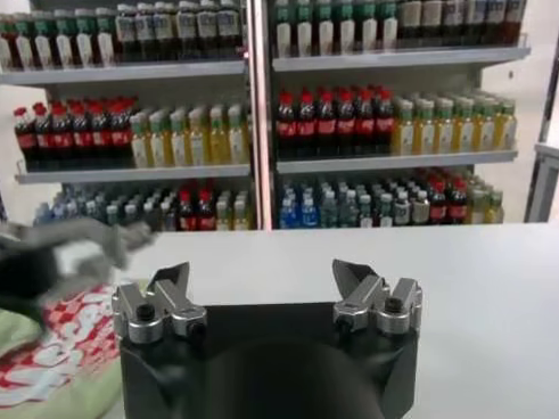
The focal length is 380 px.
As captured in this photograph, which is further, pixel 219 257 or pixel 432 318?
pixel 219 257

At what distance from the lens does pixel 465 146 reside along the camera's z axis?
1.422 m

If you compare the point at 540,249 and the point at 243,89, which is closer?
the point at 540,249

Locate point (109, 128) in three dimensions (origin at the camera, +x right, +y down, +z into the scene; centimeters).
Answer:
(-63.1, -30.2, 137.4)

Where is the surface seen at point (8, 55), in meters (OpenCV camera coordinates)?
(-0.968, -0.550, 1.305)

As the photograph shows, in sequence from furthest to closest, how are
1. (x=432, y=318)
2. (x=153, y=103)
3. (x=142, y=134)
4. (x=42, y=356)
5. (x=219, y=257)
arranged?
1. (x=153, y=103)
2. (x=142, y=134)
3. (x=219, y=257)
4. (x=432, y=318)
5. (x=42, y=356)

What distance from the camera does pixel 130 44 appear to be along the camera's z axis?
1.316 meters

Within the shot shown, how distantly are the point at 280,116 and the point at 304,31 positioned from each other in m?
0.301

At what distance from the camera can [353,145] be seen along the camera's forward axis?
1429mm

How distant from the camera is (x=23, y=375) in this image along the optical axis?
30.5 cm

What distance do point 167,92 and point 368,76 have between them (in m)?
0.872

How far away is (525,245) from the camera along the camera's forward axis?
54.0cm

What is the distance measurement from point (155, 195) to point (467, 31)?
133.2 centimetres

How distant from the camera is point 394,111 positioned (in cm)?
141.7

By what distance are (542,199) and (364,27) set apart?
2.772ft

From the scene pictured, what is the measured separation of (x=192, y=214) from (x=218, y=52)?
1.982 feet

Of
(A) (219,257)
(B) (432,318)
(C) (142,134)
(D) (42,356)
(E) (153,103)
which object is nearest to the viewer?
(D) (42,356)

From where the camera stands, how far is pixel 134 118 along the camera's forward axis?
1367 mm

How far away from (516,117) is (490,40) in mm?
300

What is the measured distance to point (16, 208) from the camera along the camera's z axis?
216.4 centimetres

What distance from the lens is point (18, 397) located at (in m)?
0.282

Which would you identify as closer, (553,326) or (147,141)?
(553,326)

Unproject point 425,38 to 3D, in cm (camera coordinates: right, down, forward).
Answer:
(51.6, -60.7, 134.8)
